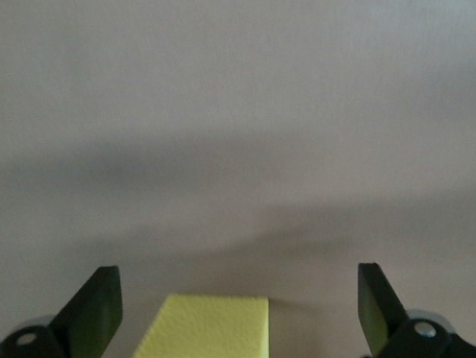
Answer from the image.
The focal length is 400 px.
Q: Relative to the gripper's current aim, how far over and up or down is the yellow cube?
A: Jog 2.1 cm to the left and 4.9 cm down.
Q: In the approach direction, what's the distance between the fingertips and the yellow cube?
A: Approximately 3.0 cm.
